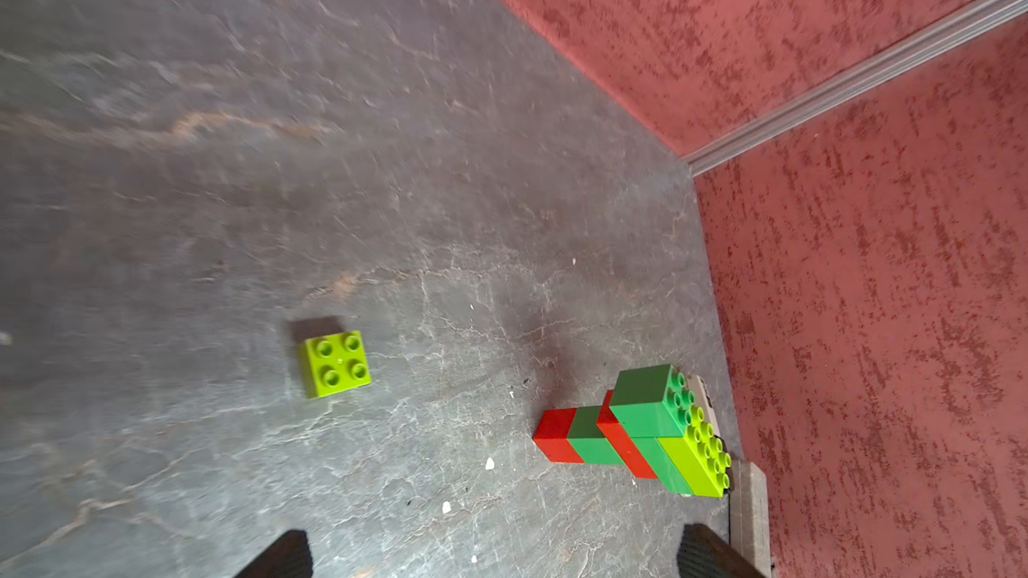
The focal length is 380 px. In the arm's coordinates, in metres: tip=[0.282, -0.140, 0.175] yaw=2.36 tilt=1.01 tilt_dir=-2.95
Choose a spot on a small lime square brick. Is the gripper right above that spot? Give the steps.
Small lime square brick: pixel (336, 363)
Spot straight below the gripper: (301, 498)
Gap right in the image: about 0.002 m
Gap up in the image: about 0.069 m
Image right, in the arm's axes = (cos(yaw), sin(yaw)) = (cos(2.36), sin(2.36)) = (-0.710, 0.704)
Image up, in the arm's axes = (-sin(yaw), cos(yaw)) = (-0.704, -0.710)
Move = gap right * image right + gap up * image up = 0.002 * (-0.710, 0.704) + 0.069 * (-0.704, -0.710) = (-0.050, -0.048) m
Target = tip + move = (0.282, -0.140) + (-0.050, -0.048) = (0.232, -0.188) m
Distance to move = sqrt((-0.050)^2 + (-0.048)^2) = 0.069 m
Lined up (within 0.02 m)? 0.069 >= 0.02, so no
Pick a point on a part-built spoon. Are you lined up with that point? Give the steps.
Part-built spoon: pixel (636, 436)
Spot straight below the gripper: (301, 498)
Gap right in the image: about 0.185 m
Gap up in the image: about 0.033 m
Image right, in the arm's axes = (cos(yaw), sin(yaw)) = (cos(2.36), sin(2.36)) = (-0.710, 0.704)
Image up, in the arm's axes = (-sin(yaw), cos(yaw)) = (-0.704, -0.710)
Move = gap right * image right + gap up * image up = 0.185 * (-0.710, 0.704) + 0.033 * (-0.704, -0.710) = (-0.155, 0.107) m
Target = tip + move = (0.282, -0.140) + (-0.155, 0.107) = (0.127, -0.033) m
Distance to move = sqrt((-0.155)^2 + 0.107^2) = 0.188 m
Lined up (within 0.02 m)? 0.188 >= 0.02, so no
